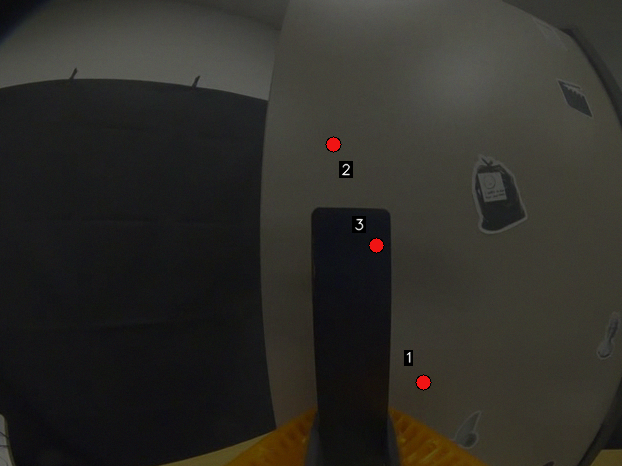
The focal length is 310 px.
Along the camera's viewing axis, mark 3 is 119 mm out.
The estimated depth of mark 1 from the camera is 134 mm.
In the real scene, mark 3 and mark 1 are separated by 89 mm, point to point.
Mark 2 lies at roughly 153 mm from the camera.
